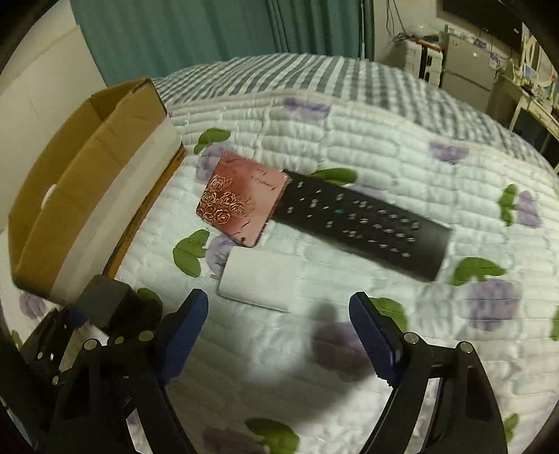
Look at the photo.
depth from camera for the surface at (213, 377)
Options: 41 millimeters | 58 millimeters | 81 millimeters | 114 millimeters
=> 114 millimeters
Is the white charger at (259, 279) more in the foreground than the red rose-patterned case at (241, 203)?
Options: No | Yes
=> Yes
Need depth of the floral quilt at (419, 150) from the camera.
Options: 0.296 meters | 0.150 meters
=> 0.150 meters
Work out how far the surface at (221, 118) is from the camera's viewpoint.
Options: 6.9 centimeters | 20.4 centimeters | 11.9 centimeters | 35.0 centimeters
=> 20.4 centimeters
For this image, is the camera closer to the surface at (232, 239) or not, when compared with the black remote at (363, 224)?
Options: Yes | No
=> No
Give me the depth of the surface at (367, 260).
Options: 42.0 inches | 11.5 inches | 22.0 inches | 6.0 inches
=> 6.0 inches
